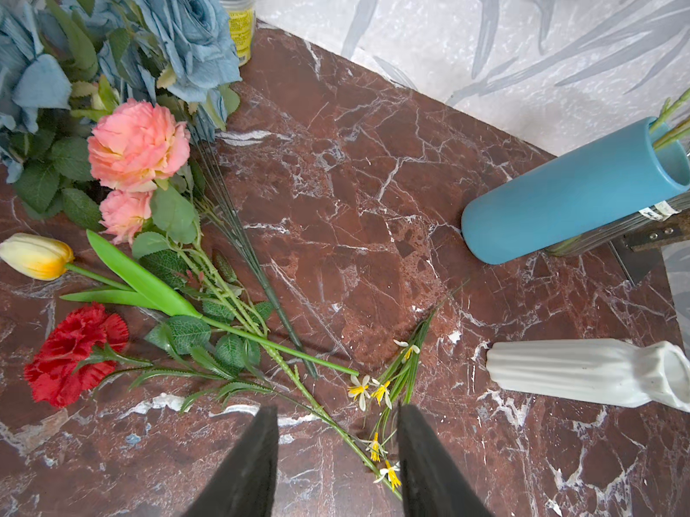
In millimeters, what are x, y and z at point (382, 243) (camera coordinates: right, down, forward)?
(51, -19, 393)

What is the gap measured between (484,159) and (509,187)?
0.511ft

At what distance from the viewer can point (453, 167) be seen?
1.570 feet

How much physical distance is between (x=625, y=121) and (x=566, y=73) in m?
0.180

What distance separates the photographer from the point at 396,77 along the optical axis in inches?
19.13

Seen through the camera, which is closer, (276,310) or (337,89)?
(276,310)

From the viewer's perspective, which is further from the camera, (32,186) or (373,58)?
(373,58)

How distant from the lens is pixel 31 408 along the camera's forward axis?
23.0 centimetres

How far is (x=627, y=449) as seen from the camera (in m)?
0.468

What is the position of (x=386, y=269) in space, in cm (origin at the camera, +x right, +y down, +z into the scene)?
(5.4, 1.4, 38.5)

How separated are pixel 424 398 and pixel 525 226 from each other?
23.4cm

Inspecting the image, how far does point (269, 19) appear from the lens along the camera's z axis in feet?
1.376

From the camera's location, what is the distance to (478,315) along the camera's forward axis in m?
0.423

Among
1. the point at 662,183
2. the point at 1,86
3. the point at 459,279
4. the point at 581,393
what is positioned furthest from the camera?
the point at 459,279

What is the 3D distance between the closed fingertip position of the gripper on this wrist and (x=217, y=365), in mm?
207

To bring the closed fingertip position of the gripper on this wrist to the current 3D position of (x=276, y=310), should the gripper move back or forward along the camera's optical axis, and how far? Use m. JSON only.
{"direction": "forward", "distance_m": 0.211}

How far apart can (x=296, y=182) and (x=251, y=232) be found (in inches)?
3.41

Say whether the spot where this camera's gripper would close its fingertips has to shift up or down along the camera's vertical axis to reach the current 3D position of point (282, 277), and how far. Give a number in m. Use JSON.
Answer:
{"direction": "up", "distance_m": 0.029}

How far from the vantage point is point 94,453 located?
0.238m

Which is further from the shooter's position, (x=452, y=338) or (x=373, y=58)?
(x=373, y=58)

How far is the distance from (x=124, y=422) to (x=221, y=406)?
79 mm

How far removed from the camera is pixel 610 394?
280 mm

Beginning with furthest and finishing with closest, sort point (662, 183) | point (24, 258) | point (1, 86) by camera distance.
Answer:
point (662, 183) → point (24, 258) → point (1, 86)

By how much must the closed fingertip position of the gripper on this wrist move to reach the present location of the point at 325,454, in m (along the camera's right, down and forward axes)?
(-0.019, 0.142, 0.208)

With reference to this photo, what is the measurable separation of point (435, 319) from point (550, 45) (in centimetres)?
42.0

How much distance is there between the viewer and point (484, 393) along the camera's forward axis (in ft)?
1.294

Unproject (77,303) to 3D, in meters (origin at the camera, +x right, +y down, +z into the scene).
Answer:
(-0.243, 0.038, 0.258)
